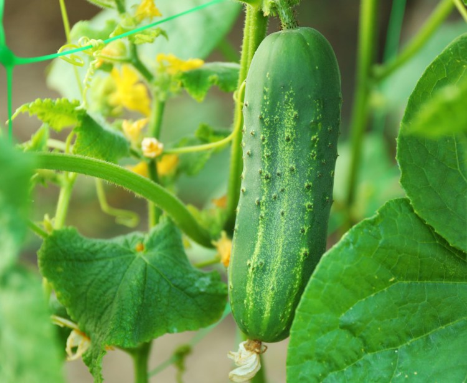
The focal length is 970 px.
The distance between the camera and the cucumber at <283, 179> comes out to 38.1 cm.
From the camera, the yellow flower at <129, 91> is more distant than the point at <276, 67> by 10.4 cm.
In this image, the depth of the small leaf at <53, 112> is roughly 40.8 cm.
Judging by eye, the point at <413, 315> is 38.0 cm from the camera.
